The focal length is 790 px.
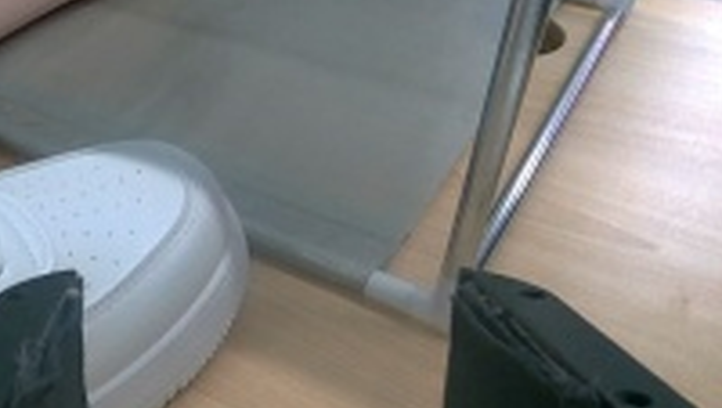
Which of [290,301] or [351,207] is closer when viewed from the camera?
[290,301]

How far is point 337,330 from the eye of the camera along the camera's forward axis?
28.5cm

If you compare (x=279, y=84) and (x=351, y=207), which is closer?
(x=351, y=207)

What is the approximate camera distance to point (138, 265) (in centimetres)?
22.7

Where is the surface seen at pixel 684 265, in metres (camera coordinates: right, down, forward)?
(0.120, 0.025, 0.327)

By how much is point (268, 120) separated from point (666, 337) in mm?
187

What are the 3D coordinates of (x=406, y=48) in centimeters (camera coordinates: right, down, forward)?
(2.1, -7.9, 42.4)

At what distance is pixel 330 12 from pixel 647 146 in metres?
0.176

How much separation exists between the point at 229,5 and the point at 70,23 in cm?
9.0

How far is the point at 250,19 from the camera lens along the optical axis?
0.437 metres

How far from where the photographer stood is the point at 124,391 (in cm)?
22.8

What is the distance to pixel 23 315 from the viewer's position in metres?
0.085

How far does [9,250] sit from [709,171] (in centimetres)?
29.5

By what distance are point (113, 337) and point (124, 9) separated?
0.274 m

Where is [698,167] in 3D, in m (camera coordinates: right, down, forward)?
(0.141, -0.014, 0.373)

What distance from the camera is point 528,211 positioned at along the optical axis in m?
0.342

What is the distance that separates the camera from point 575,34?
452mm

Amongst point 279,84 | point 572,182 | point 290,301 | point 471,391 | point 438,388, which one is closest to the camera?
point 471,391

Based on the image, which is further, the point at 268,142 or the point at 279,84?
the point at 279,84

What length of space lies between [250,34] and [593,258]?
0.693 ft

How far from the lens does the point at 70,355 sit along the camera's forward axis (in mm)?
88

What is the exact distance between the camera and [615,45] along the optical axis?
444 mm

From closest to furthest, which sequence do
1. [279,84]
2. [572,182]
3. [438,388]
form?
[438,388], [572,182], [279,84]
